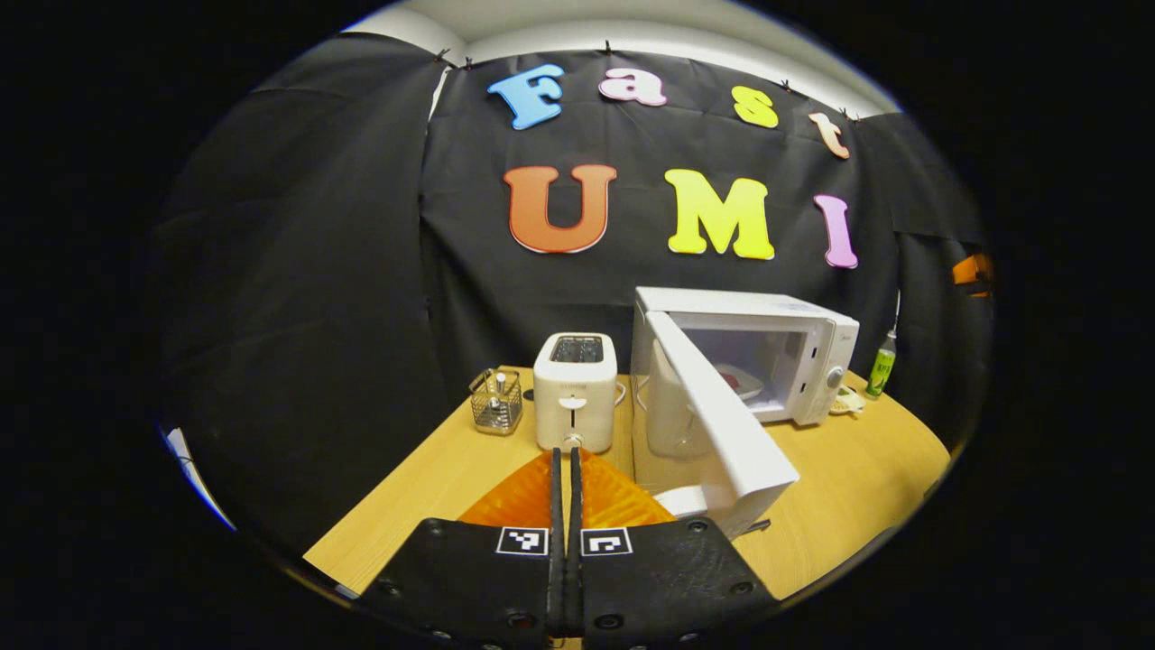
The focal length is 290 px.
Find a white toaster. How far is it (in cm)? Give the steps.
Position in the image: (576, 389)
Edge pixels: (534, 393), (614, 393)
Apparent span = 614 - 534 = 80 px
True span ≈ 10.5 cm
Distance = focal length × true span / apparent span = 290 × 10.5 / 80 = 38.1 cm
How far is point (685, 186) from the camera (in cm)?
66.3
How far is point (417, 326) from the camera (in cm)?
69.8
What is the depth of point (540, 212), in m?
0.69
